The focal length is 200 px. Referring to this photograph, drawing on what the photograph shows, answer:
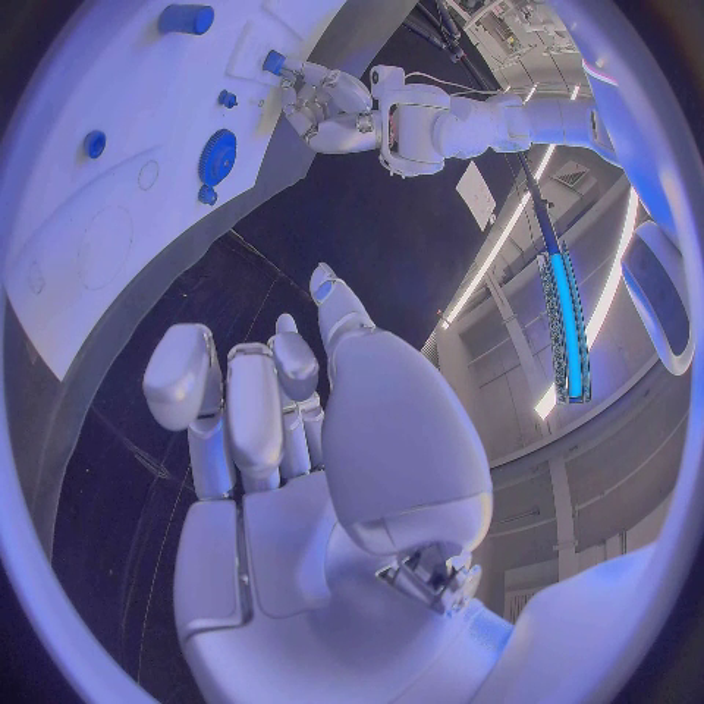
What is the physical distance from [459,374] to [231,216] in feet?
9.26

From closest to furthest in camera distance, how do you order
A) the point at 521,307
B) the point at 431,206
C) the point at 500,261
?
1. the point at 431,206
2. the point at 521,307
3. the point at 500,261

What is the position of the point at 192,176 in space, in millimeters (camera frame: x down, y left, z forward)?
(-166, 182, 158)

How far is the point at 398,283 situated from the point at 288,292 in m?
0.63

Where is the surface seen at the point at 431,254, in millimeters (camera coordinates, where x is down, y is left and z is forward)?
(-466, -523, 1077)

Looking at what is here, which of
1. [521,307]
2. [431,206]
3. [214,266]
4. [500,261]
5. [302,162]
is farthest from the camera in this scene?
[500,261]

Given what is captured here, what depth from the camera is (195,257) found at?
27.1 centimetres

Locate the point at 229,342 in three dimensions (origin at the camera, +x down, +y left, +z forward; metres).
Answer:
(-0.027, 0.468, 0.722)

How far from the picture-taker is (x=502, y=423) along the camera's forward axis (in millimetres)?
2218

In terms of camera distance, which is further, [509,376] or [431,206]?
[509,376]

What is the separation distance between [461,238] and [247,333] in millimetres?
1283

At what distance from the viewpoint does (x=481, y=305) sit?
268.5 centimetres

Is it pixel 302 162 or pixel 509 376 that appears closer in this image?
pixel 302 162

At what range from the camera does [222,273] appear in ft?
2.47

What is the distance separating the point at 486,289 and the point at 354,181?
278.4cm

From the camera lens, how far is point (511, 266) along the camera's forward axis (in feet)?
8.28

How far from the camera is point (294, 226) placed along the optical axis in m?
0.92

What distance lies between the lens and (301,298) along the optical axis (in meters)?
1.02

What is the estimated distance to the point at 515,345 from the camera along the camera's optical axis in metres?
1.86

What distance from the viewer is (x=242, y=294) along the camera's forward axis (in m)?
0.81

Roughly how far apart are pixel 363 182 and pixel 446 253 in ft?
2.01

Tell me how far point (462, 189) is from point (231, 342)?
1399mm

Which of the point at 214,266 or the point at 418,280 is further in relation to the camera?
the point at 418,280
